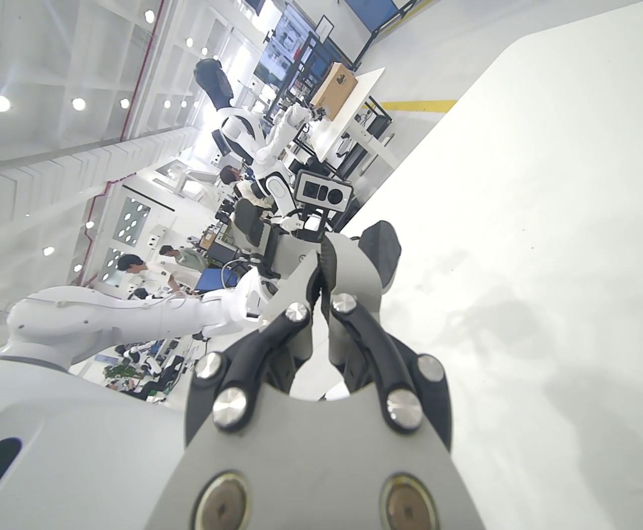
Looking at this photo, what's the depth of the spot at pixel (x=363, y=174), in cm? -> 234.7
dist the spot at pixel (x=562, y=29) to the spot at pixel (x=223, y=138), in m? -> 1.658
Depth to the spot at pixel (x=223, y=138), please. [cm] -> 153.9
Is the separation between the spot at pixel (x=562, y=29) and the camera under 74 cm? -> Yes.
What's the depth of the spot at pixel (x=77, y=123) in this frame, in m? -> 3.596
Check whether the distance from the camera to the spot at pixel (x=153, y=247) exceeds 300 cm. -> Yes.
